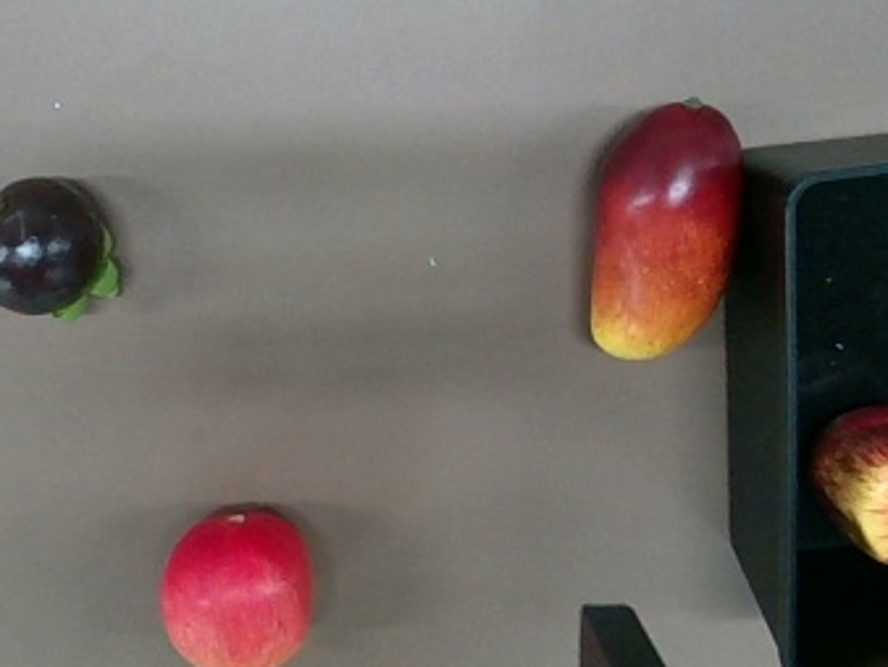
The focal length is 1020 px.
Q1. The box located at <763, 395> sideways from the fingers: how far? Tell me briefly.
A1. Should be 194 mm to the right.

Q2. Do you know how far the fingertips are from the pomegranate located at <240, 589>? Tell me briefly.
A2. The gap is 332 mm.

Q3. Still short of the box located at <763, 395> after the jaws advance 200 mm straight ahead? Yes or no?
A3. Yes

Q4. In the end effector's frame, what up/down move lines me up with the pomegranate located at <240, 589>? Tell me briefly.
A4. It's 126 mm down.

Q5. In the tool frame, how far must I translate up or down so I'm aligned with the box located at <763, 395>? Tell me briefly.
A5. Shift 28 mm down.

